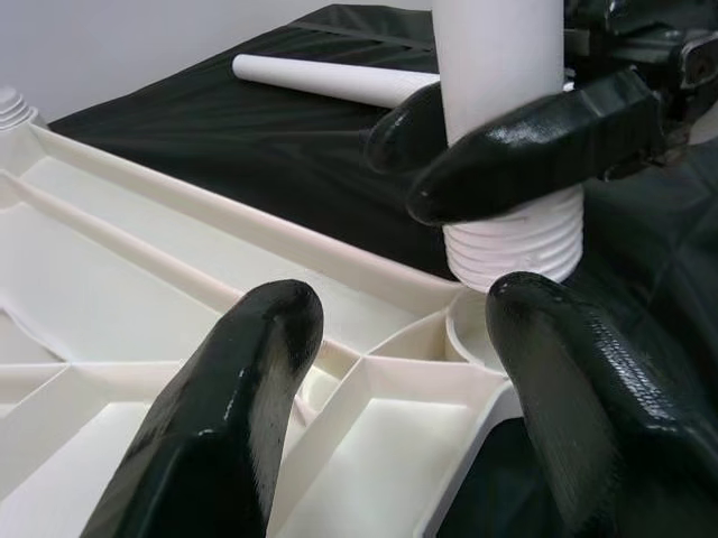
Is the point at column 255, row 380 further away from the camera than the point at column 669, row 126? (Y/N)
Answer:
N
Is the point at column 591, row 392 further away from the camera than the point at column 531, row 63? (Y/N)
Answer:
N
Is the point at column 149, row 213 further away from the camera than the point at column 581, row 53? (Y/N)
Answer:
Y
